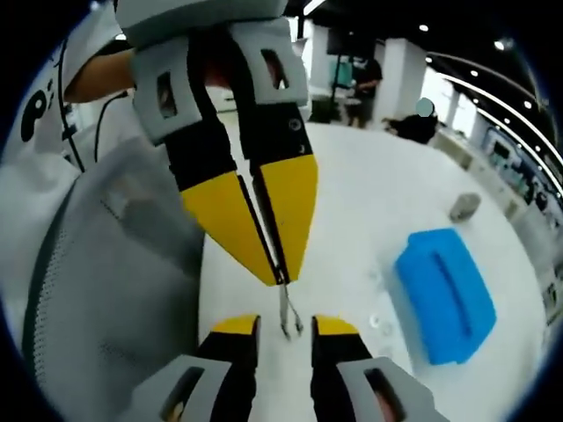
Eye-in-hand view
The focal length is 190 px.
sensor-to-pixel (278, 171) distance (inches): 2.7
pixel (325, 276) compared to pixel (354, 128), nearer: pixel (325, 276)
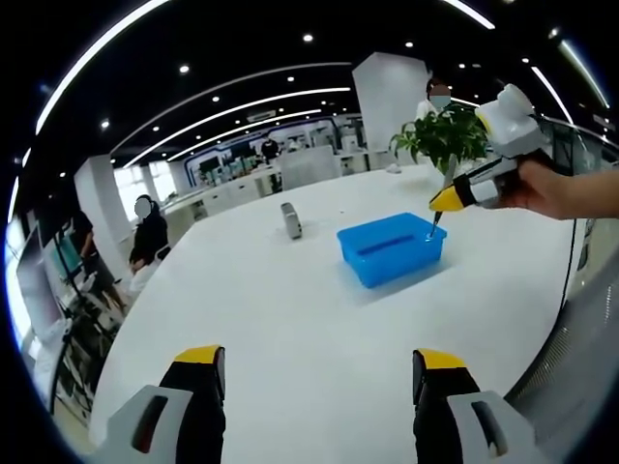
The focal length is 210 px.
sensor-to-pixel (216, 90) distance (inches): 98.6
pixel (250, 221) compared to pixel (446, 358), nearer: pixel (446, 358)
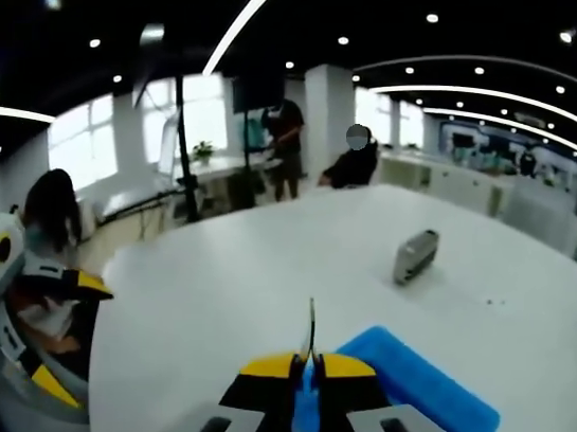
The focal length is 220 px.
sensor-to-pixel (236, 85) distance (inches): 60.5
pixel (127, 166) compared to pixel (145, 268), nearer: pixel (145, 268)
